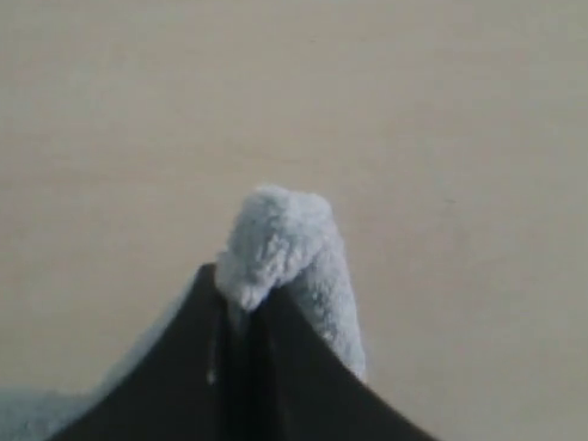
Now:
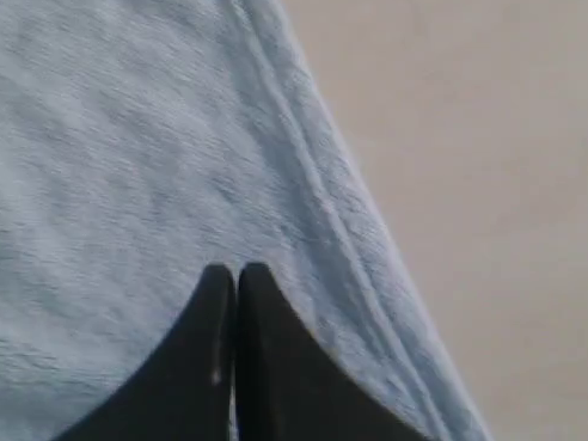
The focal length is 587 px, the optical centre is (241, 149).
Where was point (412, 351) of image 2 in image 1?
out of view
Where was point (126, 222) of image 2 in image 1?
hidden
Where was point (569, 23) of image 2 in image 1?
[582, 241]
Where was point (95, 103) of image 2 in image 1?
hidden
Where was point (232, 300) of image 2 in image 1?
on the gripper
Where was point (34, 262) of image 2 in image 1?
hidden
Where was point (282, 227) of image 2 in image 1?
hidden
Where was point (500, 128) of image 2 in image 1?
[527, 324]
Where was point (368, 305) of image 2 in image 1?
out of view
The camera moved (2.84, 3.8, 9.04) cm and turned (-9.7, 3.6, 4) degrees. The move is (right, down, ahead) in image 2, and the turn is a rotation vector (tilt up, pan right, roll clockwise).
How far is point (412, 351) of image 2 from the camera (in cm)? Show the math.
In image 1: out of view, so can't triangulate
Depth by eye ≈ 23.1 cm
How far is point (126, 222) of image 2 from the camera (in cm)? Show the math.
In image 1: hidden, so can't triangulate
Depth by eye ≈ 23.5 cm
